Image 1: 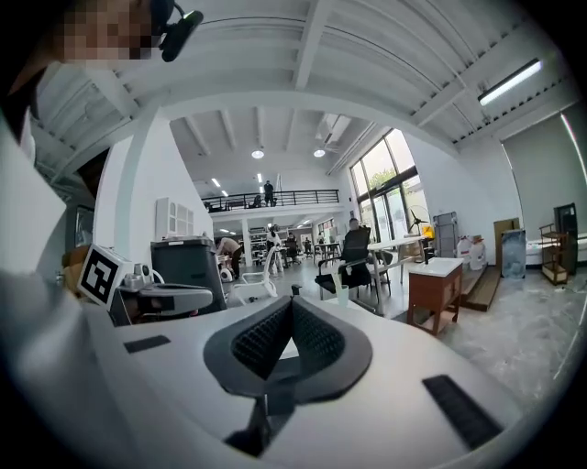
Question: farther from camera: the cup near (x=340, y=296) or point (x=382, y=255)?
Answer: point (x=382, y=255)

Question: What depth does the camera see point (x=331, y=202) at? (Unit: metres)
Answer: 7.26

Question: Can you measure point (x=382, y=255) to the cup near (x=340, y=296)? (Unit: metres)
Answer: 1.16

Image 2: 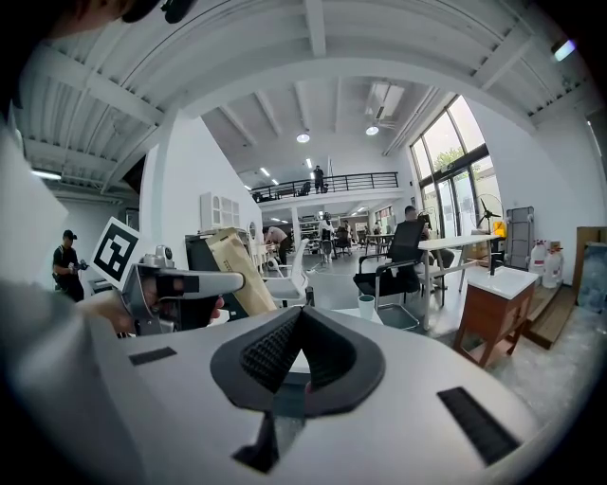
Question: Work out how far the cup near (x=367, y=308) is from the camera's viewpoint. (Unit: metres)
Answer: 0.60

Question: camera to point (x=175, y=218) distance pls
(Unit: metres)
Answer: 1.76

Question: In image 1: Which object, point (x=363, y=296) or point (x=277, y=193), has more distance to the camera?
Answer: point (x=277, y=193)

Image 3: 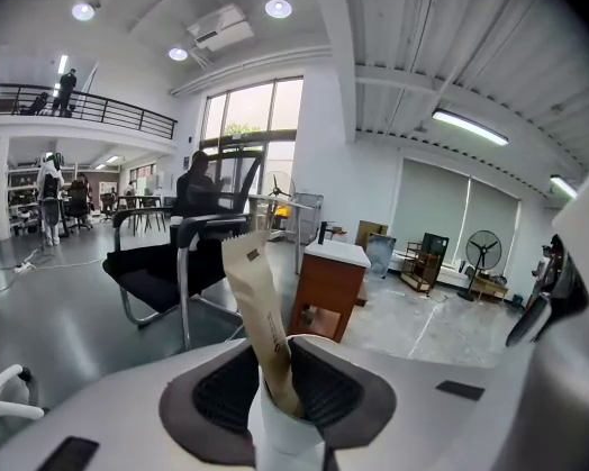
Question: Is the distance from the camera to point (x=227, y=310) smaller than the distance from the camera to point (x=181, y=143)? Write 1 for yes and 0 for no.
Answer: 1

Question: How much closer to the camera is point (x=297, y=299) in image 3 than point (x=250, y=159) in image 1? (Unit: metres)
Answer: 5.34

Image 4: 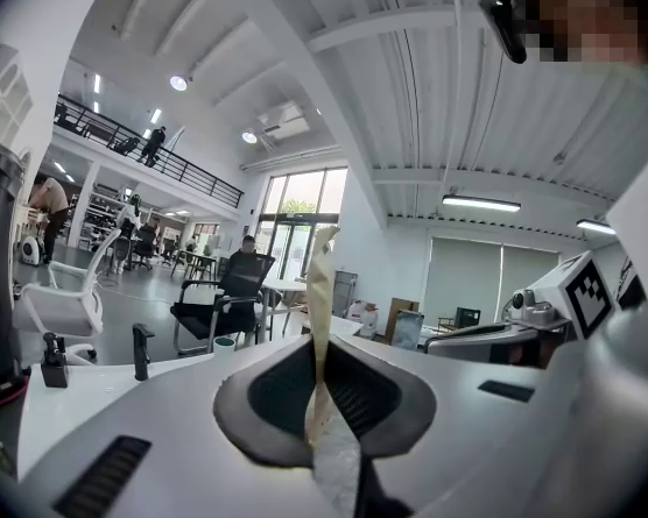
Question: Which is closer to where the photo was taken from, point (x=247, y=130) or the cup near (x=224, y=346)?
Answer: cup near (x=224, y=346)

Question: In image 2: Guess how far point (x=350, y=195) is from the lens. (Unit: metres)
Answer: 6.13

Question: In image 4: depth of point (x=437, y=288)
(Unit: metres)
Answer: 3.52

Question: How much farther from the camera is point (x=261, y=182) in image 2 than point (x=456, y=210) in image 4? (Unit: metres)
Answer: 4.13

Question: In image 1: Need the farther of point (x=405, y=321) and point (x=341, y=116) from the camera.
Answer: point (x=341, y=116)

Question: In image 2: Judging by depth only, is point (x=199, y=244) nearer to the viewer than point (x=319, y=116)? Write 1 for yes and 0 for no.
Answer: 1

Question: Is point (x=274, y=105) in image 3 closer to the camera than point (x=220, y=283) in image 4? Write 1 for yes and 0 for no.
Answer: 0

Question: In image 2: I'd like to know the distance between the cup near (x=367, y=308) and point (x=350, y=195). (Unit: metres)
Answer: 6.22

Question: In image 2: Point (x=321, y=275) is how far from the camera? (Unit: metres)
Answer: 3.21

